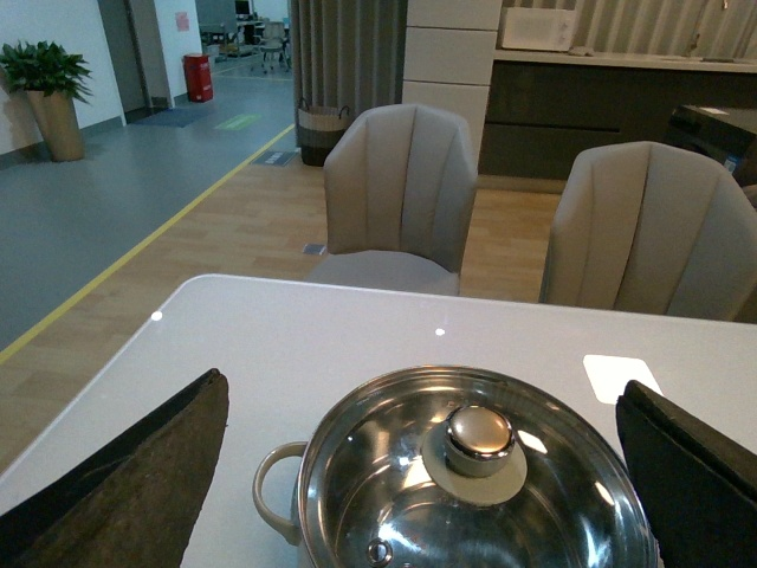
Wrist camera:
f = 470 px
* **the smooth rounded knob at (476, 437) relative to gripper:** Right: 5.3cm, then down: 15.8cm, then forward: 13.3cm.
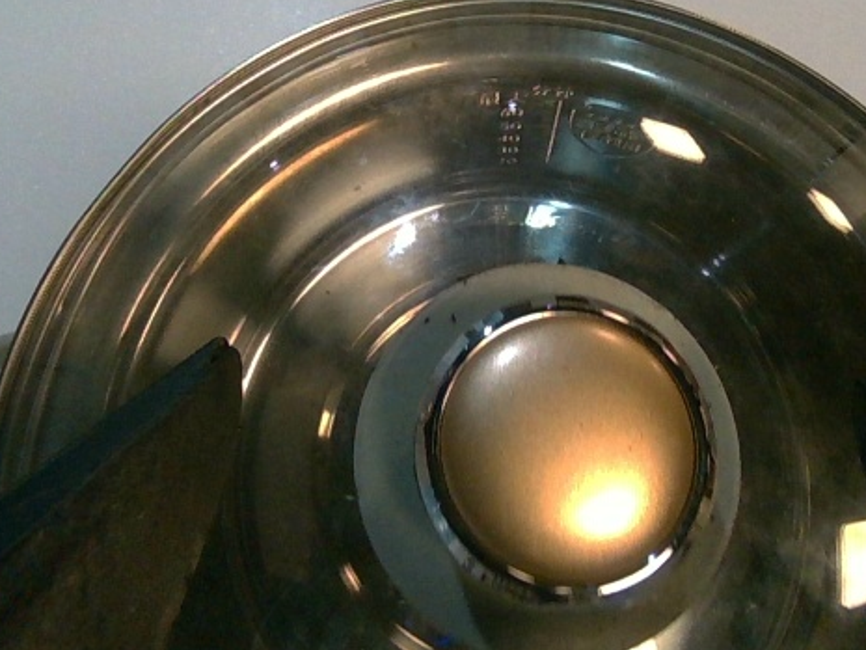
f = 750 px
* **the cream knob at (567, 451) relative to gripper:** Right: 0.4cm, then down: 1.4cm, then back: 0.1cm.
